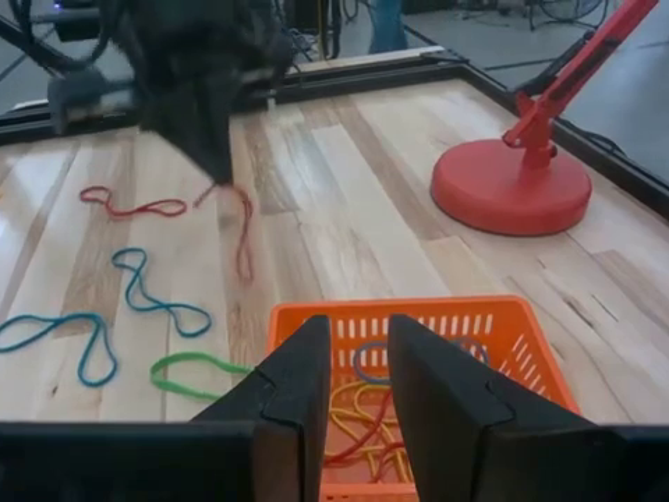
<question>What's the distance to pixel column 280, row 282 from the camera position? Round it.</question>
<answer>Maybe 15 inches.</answer>
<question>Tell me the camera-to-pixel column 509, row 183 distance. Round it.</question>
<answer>Roughly 17 inches.</answer>
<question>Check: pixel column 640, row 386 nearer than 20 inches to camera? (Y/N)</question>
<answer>Y</answer>
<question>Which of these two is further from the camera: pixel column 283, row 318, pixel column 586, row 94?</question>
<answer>Pixel column 586, row 94, I'd say.</answer>
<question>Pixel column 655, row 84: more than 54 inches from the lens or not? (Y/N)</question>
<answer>Y</answer>
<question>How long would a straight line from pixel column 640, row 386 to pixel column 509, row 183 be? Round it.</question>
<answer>About 8 inches.</answer>
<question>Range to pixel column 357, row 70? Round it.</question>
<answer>29 inches, roughly.</answer>
